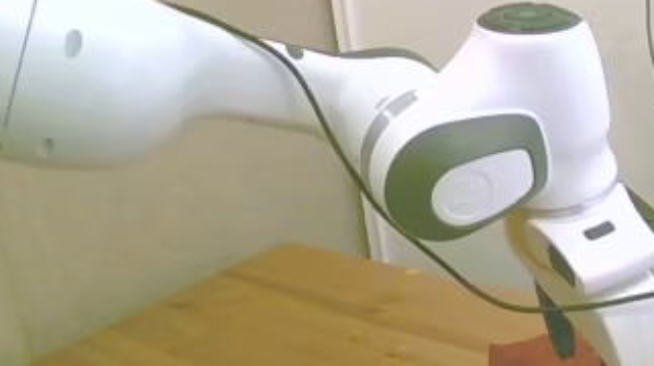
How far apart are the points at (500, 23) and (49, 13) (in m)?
0.264
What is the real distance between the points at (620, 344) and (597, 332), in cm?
3.6
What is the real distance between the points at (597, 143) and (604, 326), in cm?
12.3
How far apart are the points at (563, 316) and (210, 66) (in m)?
0.387
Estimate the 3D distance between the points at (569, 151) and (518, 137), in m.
0.051
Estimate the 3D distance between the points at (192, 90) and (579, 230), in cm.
27.4
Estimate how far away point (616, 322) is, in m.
0.534
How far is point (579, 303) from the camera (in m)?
0.591
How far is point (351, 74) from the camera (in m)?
0.581
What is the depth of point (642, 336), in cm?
54.1
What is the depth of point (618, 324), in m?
0.534
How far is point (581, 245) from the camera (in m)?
0.541
